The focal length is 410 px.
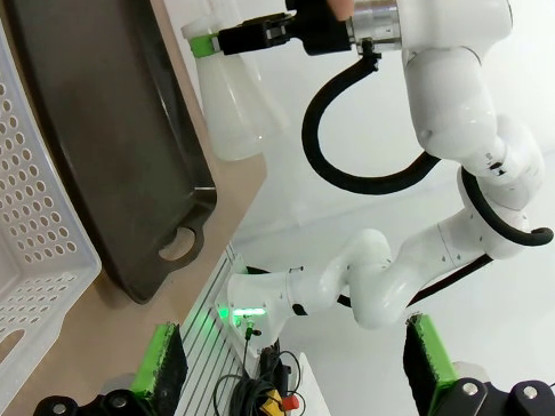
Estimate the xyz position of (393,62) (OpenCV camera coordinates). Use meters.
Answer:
(0.440, -0.553, 1.464)

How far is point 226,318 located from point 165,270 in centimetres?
53.3

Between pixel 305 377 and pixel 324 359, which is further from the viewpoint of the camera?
pixel 324 359

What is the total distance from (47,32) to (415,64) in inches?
15.17

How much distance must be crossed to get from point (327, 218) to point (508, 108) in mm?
915

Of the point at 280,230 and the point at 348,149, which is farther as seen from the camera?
the point at 280,230

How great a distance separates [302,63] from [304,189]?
53.0cm

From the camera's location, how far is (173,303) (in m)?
0.490

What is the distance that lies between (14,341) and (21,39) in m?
0.257

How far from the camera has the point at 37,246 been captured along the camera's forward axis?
266 millimetres

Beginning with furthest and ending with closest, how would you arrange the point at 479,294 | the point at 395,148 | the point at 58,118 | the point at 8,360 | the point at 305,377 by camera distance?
the point at 479,294
the point at 395,148
the point at 305,377
the point at 58,118
the point at 8,360

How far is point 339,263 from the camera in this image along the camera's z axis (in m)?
0.931

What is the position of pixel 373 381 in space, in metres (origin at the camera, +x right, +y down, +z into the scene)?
(0.530, 0.954, 2.103)

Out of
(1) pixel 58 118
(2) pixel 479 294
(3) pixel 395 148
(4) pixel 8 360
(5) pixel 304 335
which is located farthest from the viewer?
(5) pixel 304 335

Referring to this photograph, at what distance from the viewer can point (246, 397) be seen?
92.3cm

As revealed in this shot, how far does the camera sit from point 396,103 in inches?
60.41

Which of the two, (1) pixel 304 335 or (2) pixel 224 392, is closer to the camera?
(2) pixel 224 392

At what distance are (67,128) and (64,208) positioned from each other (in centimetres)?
15.0

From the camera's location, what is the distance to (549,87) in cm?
138.6

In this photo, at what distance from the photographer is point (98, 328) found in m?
0.351

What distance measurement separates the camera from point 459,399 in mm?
86

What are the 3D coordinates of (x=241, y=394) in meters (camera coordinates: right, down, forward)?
(-0.087, 0.449, 0.924)

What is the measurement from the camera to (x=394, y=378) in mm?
2077
